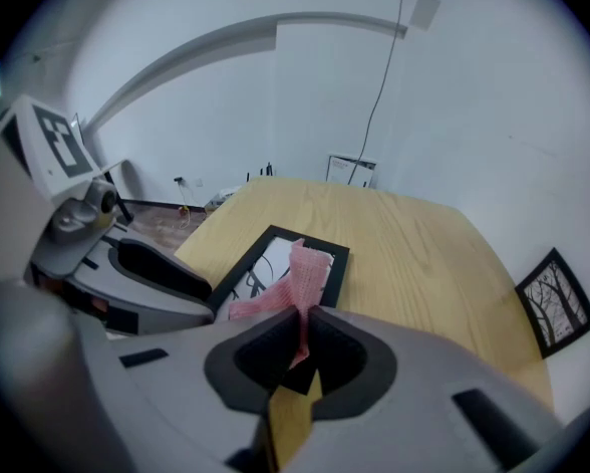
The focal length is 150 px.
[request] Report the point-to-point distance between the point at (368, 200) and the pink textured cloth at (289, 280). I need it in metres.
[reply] 0.270 m.
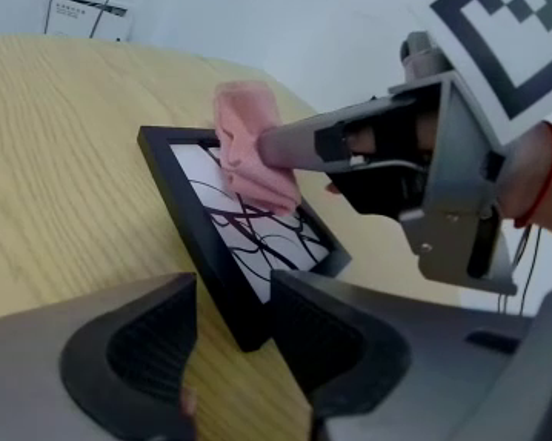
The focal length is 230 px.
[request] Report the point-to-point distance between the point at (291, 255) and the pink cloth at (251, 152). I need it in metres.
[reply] 0.076 m.
